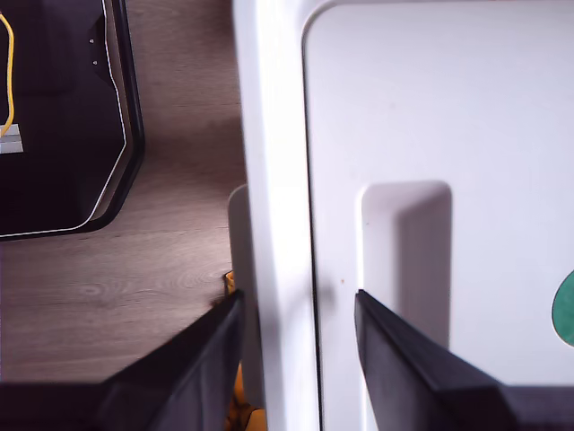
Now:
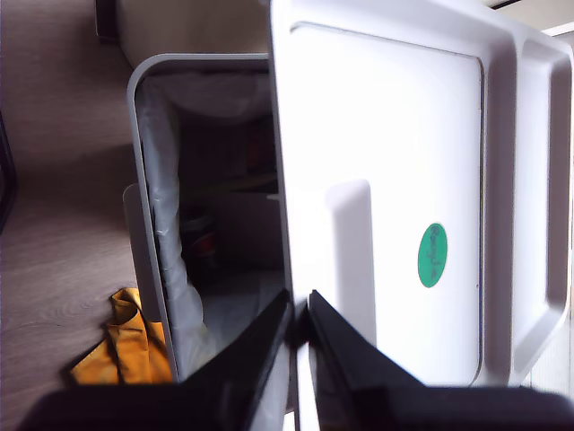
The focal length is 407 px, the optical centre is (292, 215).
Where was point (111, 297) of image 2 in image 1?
[225, 276]
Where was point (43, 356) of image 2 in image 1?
[155, 325]
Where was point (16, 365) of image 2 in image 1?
[130, 329]
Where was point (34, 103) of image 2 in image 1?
[168, 63]
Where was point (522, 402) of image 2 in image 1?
on the gripper
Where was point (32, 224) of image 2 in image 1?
[157, 191]
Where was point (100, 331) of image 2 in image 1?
[211, 309]
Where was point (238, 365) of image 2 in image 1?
on the gripper
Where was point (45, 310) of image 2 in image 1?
[161, 279]
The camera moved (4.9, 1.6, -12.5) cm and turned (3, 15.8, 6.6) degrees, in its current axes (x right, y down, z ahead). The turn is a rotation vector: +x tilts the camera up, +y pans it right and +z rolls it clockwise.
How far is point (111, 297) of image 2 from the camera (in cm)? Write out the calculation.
In image 1: (225, 276)
Lens distortion: small
Corrected for the turn = (225, 276) rotated by (-3, -15.8, -6.6) degrees = (110, 319)
Disparity in y = 319 - 297 = 22 px
Pixels from centre = 319 - 215 = 104 px
Depth = (focal length · move down - pixels from centre · move ahead) / disparity = (407 · 1.6 - 104 · (-12.5)) / 22 = (651.2 - (-1300)) / 22 = 1951.2 / 22 = 88.7 cm
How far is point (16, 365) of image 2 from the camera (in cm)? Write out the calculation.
In image 1: (130, 329)
Lens distortion: small
Corrected for the turn = (130, 329) rotated by (-3, -15.8, -6.6) degrees = (-5, 402)
Disparity in y = 402 - 365 = 37 px
Pixels from centre = 402 - 215 = 187 px
Depth = (focal length · move down - pixels from centre · move ahead) / disparity = (407 · 1.6 - 187 · (-12.5)) / 37 = (651.2 - (-2337.5)) / 37 = 2988.7 / 37 = 80.8 cm
